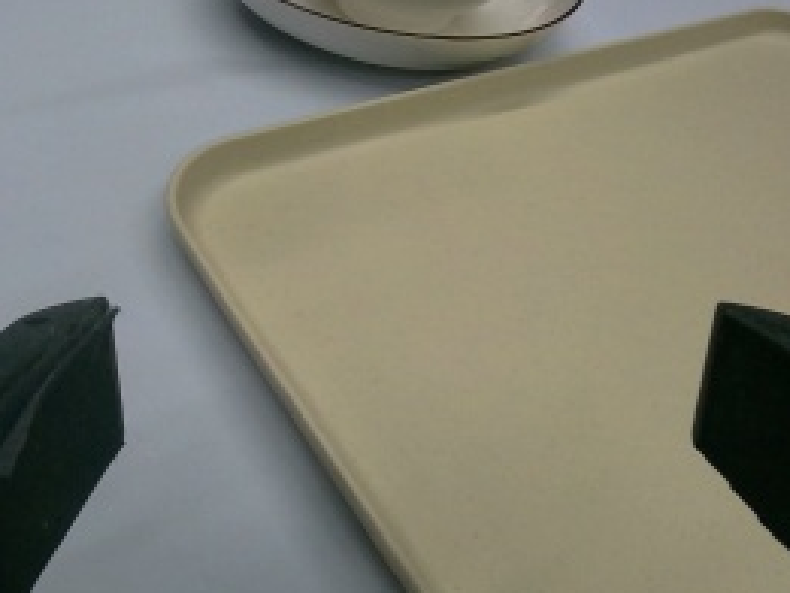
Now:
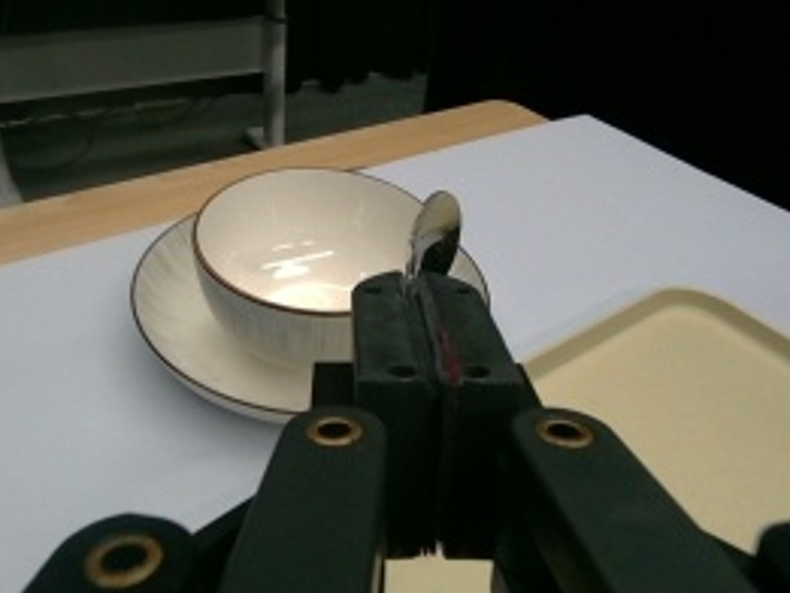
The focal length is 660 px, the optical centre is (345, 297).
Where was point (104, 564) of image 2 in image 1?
on the gripper
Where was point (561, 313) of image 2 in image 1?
[648, 30]
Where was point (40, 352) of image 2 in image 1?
[106, 1]
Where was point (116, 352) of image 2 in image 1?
[185, 9]
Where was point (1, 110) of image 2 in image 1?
out of view
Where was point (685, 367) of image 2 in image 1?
[779, 79]
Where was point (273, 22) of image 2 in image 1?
out of view
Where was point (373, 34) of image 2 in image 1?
out of view
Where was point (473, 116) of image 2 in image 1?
out of view
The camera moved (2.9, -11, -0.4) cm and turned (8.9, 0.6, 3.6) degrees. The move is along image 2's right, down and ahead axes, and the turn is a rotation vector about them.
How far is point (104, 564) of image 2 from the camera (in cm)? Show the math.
Match in image 1: it moves with the camera, so can't triangulate
Depth ≈ 5.6 cm
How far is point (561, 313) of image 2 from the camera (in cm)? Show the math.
Match in image 1: (648, 30)
Lens distortion: small
Corrected for the turn = (648, 30) rotated by (-8.9, -0.6, -3.6) degrees = (612, 127)
Parallax in y = 127 - 313 = -186 px
Pixels from centre = 127 - 297 = -170 px
Depth = (focal length * move down - pixels from centre * move ahead) / parallax = (660 * (-11) - (-170) * (-0.4)) / (-186) = (-7260 - 68) / (-186) = -7328 / (-186) = 39.4 cm
